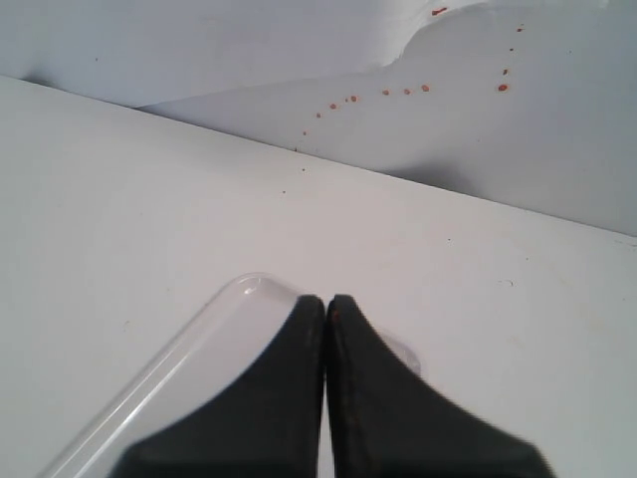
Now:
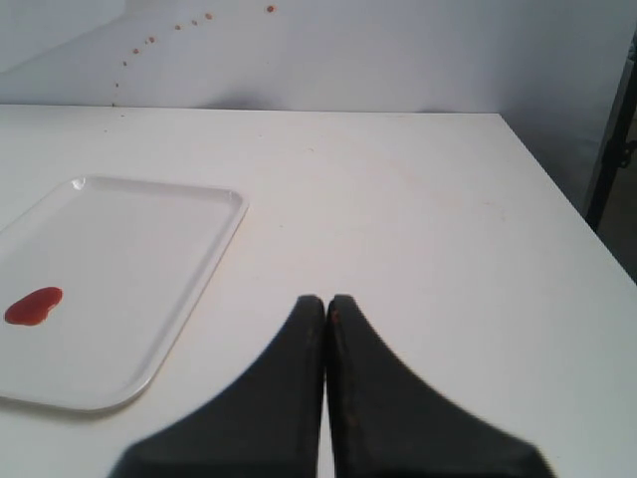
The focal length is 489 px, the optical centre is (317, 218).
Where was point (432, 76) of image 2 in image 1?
out of view
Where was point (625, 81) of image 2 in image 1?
out of view
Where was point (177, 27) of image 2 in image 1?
[385, 92]
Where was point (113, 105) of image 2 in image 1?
[296, 150]
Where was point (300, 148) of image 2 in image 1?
[496, 277]
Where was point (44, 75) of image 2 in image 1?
[236, 109]
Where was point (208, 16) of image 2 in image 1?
[425, 87]
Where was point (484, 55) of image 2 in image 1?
out of view
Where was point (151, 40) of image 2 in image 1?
[353, 99]
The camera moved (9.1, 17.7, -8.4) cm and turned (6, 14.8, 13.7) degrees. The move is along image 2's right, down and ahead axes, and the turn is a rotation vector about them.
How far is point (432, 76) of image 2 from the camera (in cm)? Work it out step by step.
Match in image 1: out of view, so can't triangulate
Depth ≈ 71.1 cm
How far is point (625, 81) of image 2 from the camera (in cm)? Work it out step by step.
Match in image 1: out of view, so can't triangulate
Depth ≈ 68.2 cm
